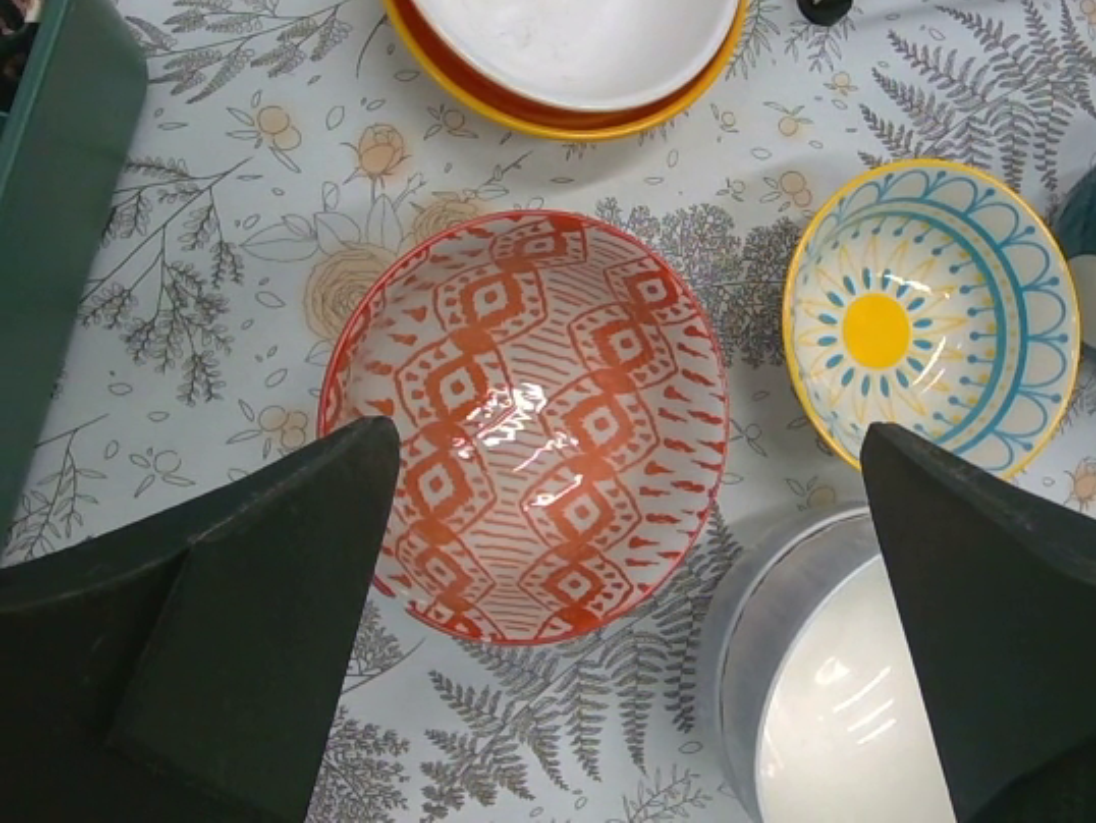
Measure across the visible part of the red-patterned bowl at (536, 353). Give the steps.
True span ≈ 11.6 cm
Opposite edges: (458, 226), (605, 621)
Span in pixels = √((605 - 458)² + (621 - 226)²) = 421 px
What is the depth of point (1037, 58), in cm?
36.8
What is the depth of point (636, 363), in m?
0.260
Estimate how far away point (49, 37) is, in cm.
19.5
